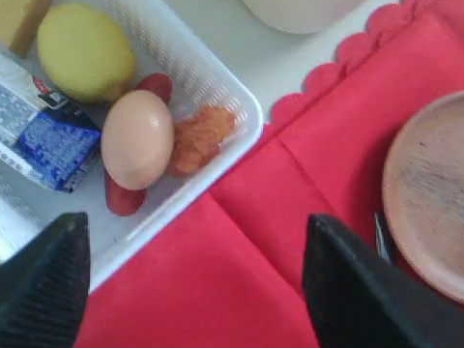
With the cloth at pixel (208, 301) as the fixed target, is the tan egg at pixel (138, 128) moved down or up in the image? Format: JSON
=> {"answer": "down"}
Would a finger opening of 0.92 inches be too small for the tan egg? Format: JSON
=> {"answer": true}
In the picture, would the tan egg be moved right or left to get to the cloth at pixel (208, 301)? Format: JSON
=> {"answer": "right"}
